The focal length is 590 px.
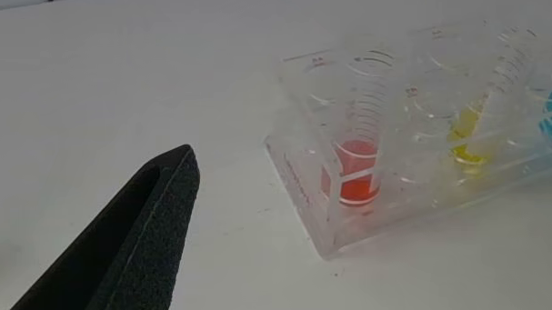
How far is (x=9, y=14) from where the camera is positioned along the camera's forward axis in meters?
0.44

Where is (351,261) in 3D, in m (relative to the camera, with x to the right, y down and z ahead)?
(0.042, 0.058, 0.319)

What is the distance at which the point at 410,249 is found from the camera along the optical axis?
1.060 ft

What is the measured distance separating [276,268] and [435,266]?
88 mm

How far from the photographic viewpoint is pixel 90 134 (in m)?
0.37

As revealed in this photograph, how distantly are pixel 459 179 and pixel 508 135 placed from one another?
55mm

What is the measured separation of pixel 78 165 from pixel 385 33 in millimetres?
230

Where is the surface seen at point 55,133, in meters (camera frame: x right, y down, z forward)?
(-0.126, -0.012, 0.373)

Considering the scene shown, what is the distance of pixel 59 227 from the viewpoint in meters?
0.33

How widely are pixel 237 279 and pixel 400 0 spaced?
0.27m

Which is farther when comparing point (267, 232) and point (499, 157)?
point (499, 157)

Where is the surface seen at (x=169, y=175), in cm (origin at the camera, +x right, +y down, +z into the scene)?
(-1.8, 0.4, 10.9)

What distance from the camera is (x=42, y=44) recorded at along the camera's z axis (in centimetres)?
42.0

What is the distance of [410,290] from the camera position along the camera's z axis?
307mm

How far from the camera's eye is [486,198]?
34.5 centimetres

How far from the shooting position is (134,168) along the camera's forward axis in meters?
0.36

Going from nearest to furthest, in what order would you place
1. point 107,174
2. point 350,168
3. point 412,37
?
point 350,168
point 107,174
point 412,37

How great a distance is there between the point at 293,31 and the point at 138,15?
10.9 centimetres

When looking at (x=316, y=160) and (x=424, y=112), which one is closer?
(x=316, y=160)

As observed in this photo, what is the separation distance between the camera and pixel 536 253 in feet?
1.05

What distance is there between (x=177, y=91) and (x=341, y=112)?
0.347 ft

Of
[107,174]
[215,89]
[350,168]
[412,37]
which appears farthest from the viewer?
[412,37]

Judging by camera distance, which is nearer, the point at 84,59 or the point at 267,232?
the point at 267,232
